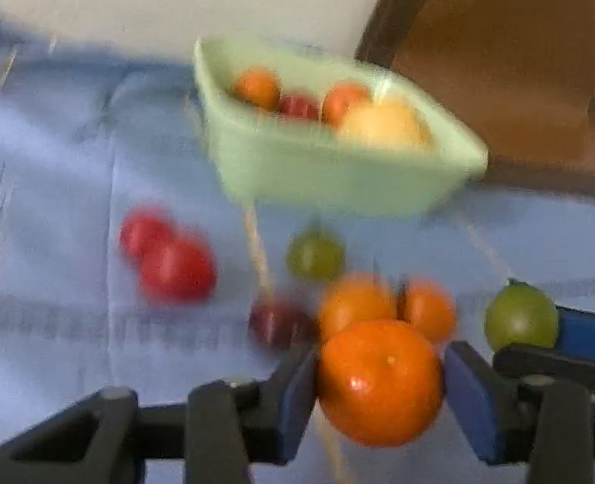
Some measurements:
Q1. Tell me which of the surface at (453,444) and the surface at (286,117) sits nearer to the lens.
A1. the surface at (453,444)

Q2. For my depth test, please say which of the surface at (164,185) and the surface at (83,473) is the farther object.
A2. the surface at (164,185)

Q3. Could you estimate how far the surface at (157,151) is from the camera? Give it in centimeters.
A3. about 31.5 cm

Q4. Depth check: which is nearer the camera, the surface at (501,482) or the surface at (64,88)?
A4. the surface at (501,482)

